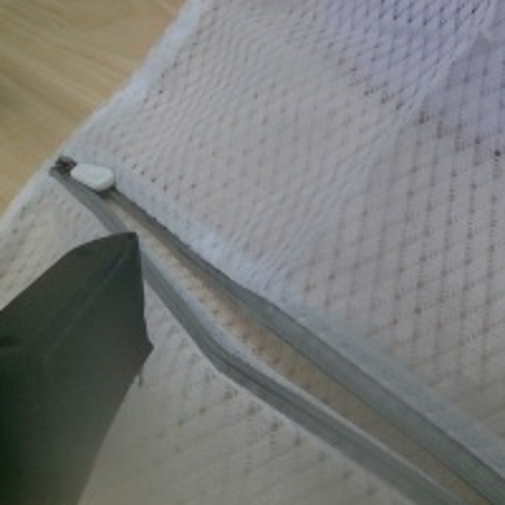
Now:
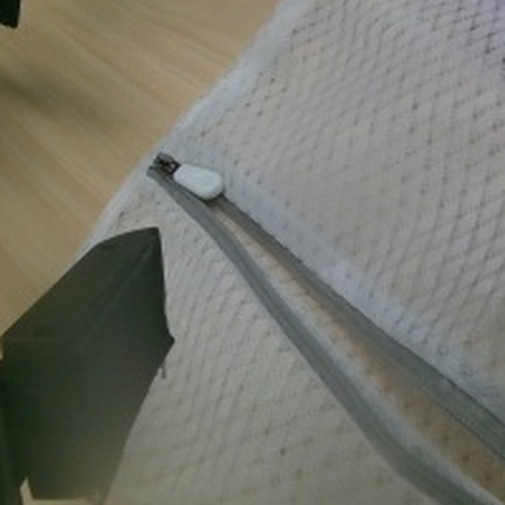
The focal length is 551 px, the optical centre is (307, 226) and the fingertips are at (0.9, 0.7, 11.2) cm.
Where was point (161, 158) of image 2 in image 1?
[62, 160]
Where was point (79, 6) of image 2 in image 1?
out of view
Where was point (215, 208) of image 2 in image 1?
[107, 199]
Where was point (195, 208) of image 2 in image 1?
[89, 199]
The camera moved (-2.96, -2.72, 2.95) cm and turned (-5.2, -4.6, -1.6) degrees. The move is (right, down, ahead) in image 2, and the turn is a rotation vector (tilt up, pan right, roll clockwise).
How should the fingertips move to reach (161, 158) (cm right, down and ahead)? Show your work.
In image 1: (62, 160)
Lens distortion: small
Corrected for the turn = (62, 160) rotated by (5.2, 4.6, 1.6) degrees = (113, 105)
Parallax in y = 105 - 158 = -53 px
Pixels from centre = 105 - 226 = -121 px
Depth = (focal length * move down - pixels from centre * move ahead) / parallax = (551 * (-2.72) - (-121) * 2.95) / (-53) = (-1498.72 - (-356.95)) / (-53) = -1141.77 / (-53) = 21.5 cm
Right of the camera = (x - centre x) * depth / focal length = (161 - 307) * 21.5 / 551 = -5.7 cm
Down from the camera = (y - centre y) * depth / focal length = (158 - 226) * 21.5 / 551 = -2.7 cm
From the fingertips = (right, down, depth) - fingertips = (-5.7, -2.7, 21.5) - (0.9, 0.7, 11.2) = (-6.6, -3.4, 10.3) cm
Is that point where the fingertips would close? no
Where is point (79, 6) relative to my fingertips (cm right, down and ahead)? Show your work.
In image 1: out of view, so can't triangulate
Depth by eye ≈ 25.8 cm
Right of the camera = (x - centre x) * depth / focal length = (79 - 307) * 25.8 / 551 = -10.7 cm
Down from the camera = (y - centre y) * depth / focal length = (6 - 226) * 25.8 / 551 = -10.3 cm
From the fingertips = (right, down, depth) - fingertips = (-10.7, -10.3, 25.8) - (0.9, 0.7, 11.2) = (-11.6, -11.0, 14.6) cm
Is that point where the fingertips would close? no
